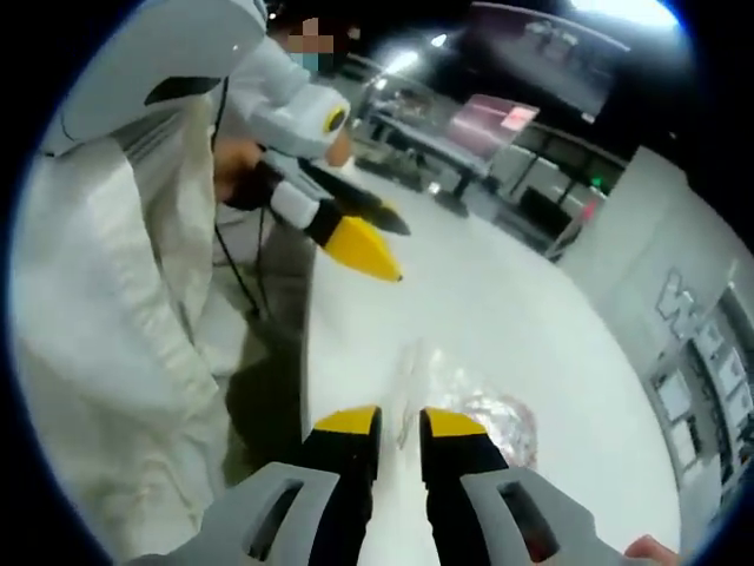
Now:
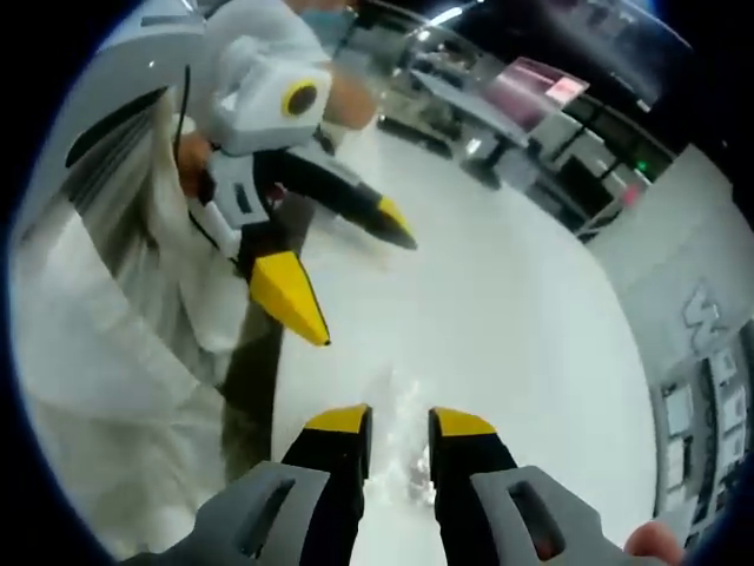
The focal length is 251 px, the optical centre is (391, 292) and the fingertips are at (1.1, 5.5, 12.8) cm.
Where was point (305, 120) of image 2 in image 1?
[331, 139]
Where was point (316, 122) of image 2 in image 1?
[329, 145]
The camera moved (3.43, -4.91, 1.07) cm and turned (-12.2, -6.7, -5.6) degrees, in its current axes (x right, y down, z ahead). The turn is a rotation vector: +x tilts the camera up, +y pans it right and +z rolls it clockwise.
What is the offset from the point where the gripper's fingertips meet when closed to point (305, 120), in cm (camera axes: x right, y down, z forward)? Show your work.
Match in image 1: (331, 139)
Lens distortion: significant, but it mostly cancels in the depth
With the camera's turn undone = (331, 139) rotated by (12.2, 6.7, 5.6) degrees = (374, 53)
Shift in x = 374 - 305 = 69 px
Pixels from centre = 374 - 391 = -17 px
Depth = (focal length * move right - pixels from centre * move ahead) / shift = (251 * 3.43 - (-17) * 1.07) / 69 = (860.93 - (-18.19)) / 69 = 879.12 / 69 = 12.7 cm
Right of the camera: about -5.6 cm
Down from the camera: about -11.1 cm
From the fingertips = (right, down, depth) - fingertips = (-5.6, -11.1, 12.7) - (1.1, 5.5, 12.8) = (-6.7, -16.6, -0.1) cm
If I closed now, would that point be between the fingertips? no
